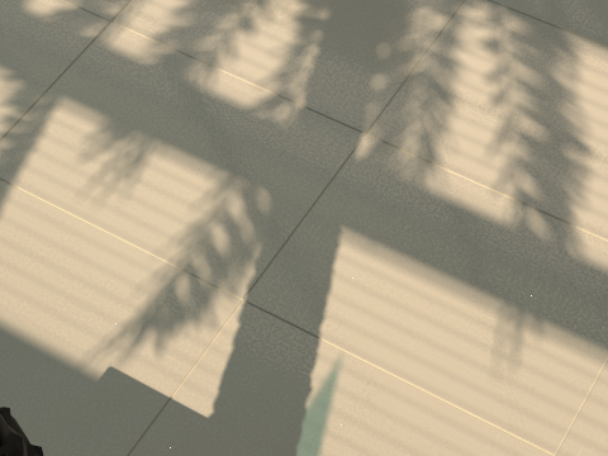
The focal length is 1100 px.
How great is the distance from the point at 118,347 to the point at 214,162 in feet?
2.65

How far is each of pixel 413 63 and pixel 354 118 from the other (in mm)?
347

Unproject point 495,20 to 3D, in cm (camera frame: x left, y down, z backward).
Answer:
(-74, -78, -439)

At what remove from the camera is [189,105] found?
165 inches

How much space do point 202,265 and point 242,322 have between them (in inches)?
10.7

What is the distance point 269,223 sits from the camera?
386 centimetres

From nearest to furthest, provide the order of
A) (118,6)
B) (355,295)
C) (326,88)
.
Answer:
(355,295) → (326,88) → (118,6)

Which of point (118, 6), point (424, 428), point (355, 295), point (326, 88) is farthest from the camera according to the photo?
point (118, 6)

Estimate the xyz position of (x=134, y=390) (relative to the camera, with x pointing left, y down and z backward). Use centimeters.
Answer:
(54, 52, -349)

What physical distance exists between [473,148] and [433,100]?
0.26 m

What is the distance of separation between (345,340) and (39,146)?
4.50ft

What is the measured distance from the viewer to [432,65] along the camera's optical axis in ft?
14.0

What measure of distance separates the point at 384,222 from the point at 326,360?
0.58m

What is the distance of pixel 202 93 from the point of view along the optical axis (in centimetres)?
423

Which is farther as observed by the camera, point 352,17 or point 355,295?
point 352,17

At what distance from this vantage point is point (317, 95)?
420cm

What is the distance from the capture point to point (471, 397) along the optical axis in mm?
3423

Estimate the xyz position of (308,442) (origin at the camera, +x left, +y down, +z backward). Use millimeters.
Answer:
(-13, 660, -3354)

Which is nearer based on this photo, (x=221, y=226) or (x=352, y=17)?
(x=221, y=226)

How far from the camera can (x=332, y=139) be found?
4.07m

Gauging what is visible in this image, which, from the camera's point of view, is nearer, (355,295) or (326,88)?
(355,295)

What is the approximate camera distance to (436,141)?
4.05 metres

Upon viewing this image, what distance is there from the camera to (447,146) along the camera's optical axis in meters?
4.03
